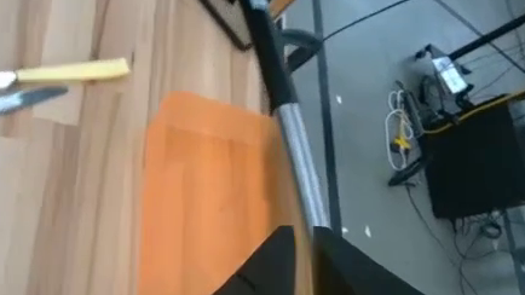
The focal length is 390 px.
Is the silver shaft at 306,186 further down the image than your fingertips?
No.
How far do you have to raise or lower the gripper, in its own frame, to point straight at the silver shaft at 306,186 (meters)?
0.024 m down.
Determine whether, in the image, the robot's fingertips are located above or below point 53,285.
Above.
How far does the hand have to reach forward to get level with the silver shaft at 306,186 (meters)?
0.101 m.
